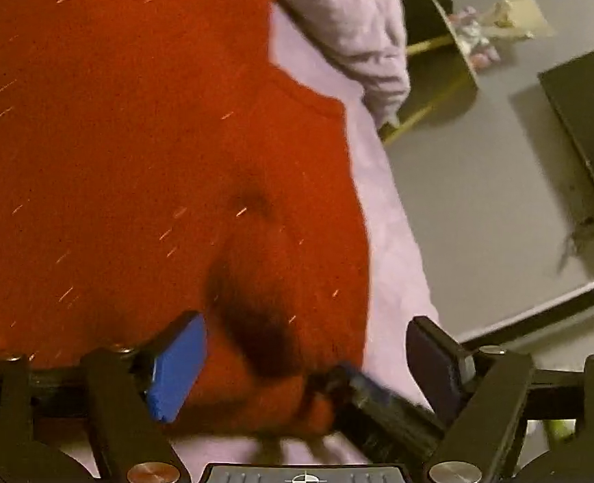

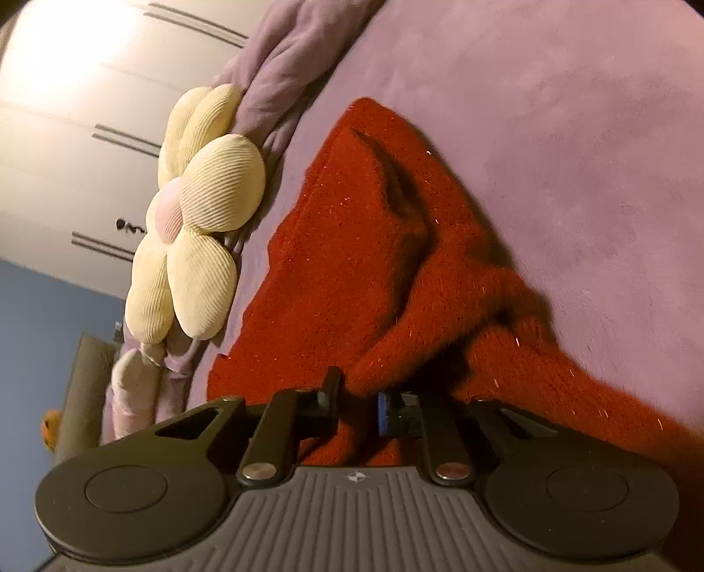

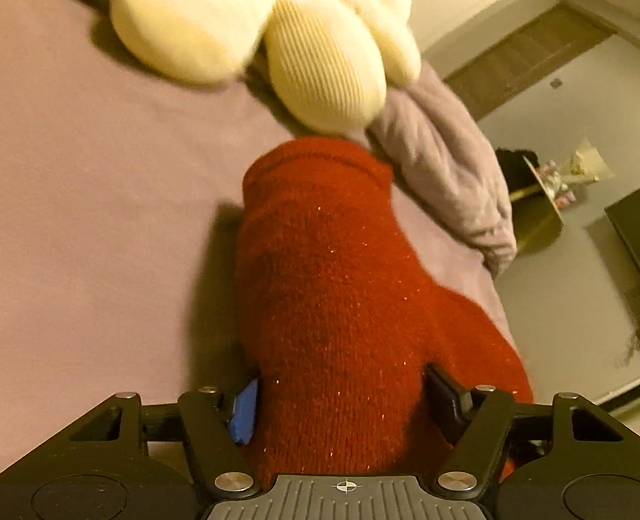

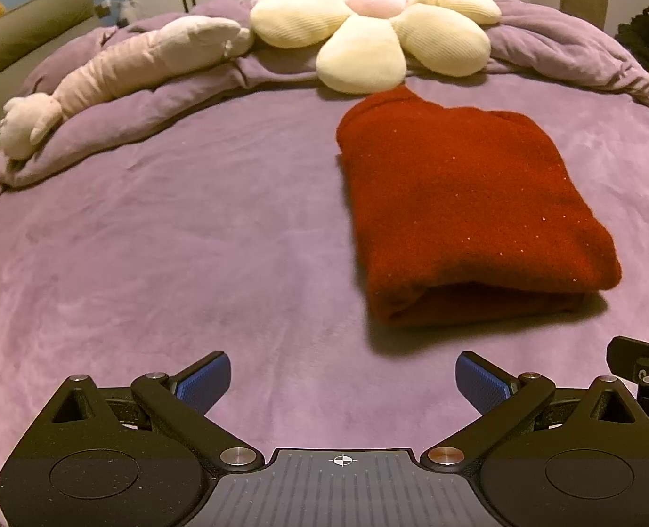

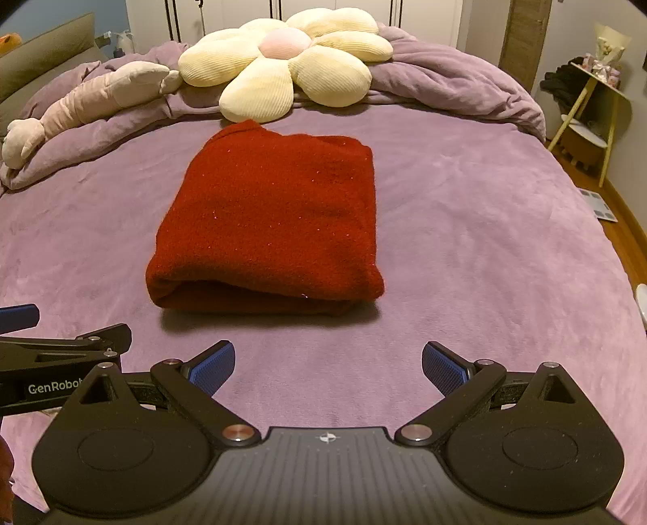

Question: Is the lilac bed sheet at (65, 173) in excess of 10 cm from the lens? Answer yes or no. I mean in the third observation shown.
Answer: Yes

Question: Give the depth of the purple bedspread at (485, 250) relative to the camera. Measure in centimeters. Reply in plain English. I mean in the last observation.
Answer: The camera is separated from the purple bedspread at (485, 250) by 32.6 cm.

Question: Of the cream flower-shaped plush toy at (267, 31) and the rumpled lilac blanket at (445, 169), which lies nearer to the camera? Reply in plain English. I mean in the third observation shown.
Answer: In the comparison between the cream flower-shaped plush toy at (267, 31) and the rumpled lilac blanket at (445, 169), the closer to the camera is the cream flower-shaped plush toy.

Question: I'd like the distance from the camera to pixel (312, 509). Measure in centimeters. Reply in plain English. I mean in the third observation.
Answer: Pixel (312, 509) has a depth from the camera of 5.3 cm.

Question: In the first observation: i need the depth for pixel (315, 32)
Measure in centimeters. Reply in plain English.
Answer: Measured from the camera, pixel (315, 32) is 61.9 cm away.

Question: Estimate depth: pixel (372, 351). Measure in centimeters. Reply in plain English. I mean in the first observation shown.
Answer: As far as I can tell, pixel (372, 351) is 40.8 cm from the camera.

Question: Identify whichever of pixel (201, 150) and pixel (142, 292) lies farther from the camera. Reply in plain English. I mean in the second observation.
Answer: Comparing pixel (142, 292) and pixel (201, 150), the more distant object is pixel (142, 292).

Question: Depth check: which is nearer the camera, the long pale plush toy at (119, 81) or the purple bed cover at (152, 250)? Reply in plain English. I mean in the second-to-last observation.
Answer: Between the long pale plush toy at (119, 81) and the purple bed cover at (152, 250), the one more in the foreground is the purple bed cover.

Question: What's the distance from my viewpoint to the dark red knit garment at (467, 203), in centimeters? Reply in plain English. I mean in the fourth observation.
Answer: The distance between the lens and the dark red knit garment at (467, 203) is 24.9 cm.

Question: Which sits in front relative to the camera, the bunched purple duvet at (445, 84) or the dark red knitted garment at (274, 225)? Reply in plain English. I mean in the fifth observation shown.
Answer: Of the bunched purple duvet at (445, 84) and the dark red knitted garment at (274, 225), the camera is closer to the dark red knitted garment.

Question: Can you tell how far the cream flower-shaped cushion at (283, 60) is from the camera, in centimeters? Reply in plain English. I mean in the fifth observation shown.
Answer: Measured from the camera, the cream flower-shaped cushion at (283, 60) is 57.4 cm away.

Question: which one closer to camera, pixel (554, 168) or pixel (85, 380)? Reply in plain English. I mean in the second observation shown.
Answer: Weighing pixel (554, 168) against pixel (85, 380) for camera distance, the nearer is pixel (554, 168).

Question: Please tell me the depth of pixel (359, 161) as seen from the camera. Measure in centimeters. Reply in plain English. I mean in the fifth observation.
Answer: Relative to the camera, pixel (359, 161) sits at a depth of 33.7 cm.

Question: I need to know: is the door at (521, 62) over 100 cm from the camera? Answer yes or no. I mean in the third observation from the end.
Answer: Yes

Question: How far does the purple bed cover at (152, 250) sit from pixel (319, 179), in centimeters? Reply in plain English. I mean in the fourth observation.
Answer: Pixel (319, 179) and the purple bed cover at (152, 250) sit about 22.1 cm from each other.

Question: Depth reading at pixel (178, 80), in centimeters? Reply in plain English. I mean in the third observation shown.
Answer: Pixel (178, 80) lies at roughly 31.0 cm from the camera.

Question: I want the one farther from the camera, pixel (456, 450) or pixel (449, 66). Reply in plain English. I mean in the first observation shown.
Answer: Ranking pixel (456, 450) and pixel (449, 66) by depth, the farther comes out as pixel (449, 66).

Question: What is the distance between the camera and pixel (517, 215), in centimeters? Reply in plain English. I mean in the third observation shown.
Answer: The distance from the camera to pixel (517, 215) is 201.1 cm.

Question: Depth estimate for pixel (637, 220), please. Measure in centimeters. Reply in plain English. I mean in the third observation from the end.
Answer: The photo places pixel (637, 220) at a depth of 144.5 cm.

